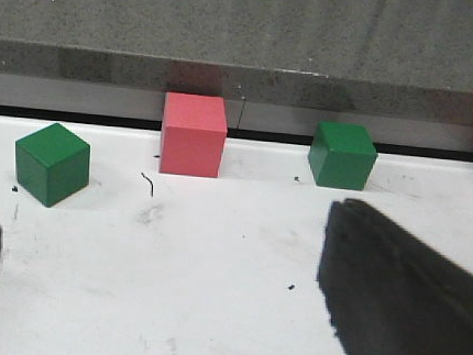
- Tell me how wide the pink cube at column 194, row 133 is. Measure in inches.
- About 2.3 in.
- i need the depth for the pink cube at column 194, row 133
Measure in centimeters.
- It's about 50.7 cm away.
